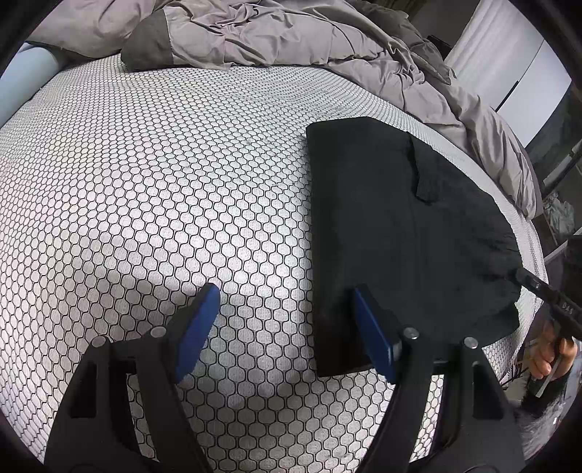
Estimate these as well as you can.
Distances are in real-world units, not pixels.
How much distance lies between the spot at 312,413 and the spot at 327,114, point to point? 0.391 meters.
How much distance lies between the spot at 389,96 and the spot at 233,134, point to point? 0.545 meters.
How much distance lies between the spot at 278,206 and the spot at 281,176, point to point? 0.039 meters.
